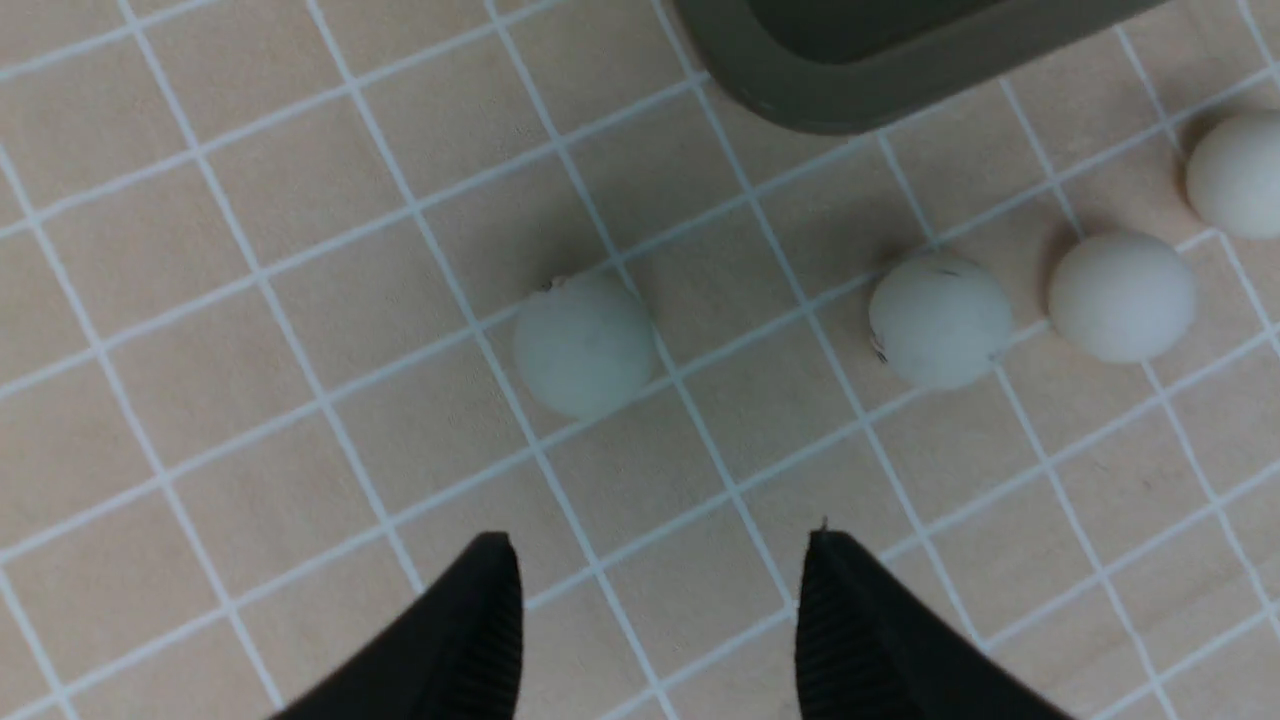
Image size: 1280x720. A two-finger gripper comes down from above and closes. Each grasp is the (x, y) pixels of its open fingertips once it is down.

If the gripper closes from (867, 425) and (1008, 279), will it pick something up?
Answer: Yes

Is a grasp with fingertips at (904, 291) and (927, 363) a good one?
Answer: No

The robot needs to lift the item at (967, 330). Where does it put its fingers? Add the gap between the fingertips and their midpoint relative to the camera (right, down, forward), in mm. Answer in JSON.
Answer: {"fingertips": [[889, 231], [942, 424]], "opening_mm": 62, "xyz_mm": [84, -13, 280]}

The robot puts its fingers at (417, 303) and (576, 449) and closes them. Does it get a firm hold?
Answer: No

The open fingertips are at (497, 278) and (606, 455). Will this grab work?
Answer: Yes

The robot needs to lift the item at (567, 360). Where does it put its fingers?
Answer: [[499, 277], [655, 420]]

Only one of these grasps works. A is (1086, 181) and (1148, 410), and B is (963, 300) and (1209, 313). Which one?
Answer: A

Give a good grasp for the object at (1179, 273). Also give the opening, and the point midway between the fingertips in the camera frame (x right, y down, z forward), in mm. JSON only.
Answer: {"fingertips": [[1071, 209], [1117, 397]], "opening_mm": 62, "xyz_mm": [144, -22, 289]}

